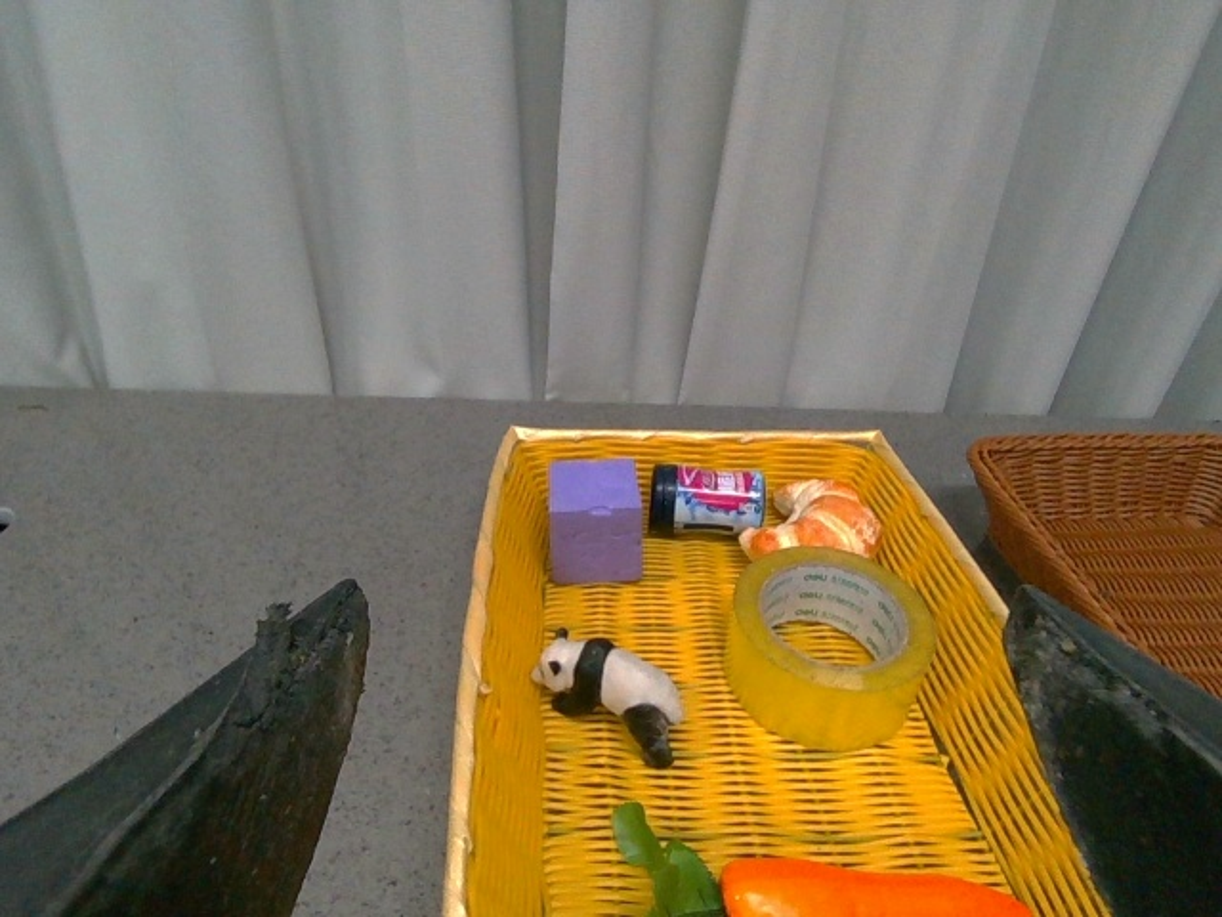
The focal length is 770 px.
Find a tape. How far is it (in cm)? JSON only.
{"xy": [833, 707], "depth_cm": 38.3}
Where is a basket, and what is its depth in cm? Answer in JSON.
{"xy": [951, 797], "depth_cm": 38.2}
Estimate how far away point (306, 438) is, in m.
0.642
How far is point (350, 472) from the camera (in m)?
0.602
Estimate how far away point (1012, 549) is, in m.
0.521
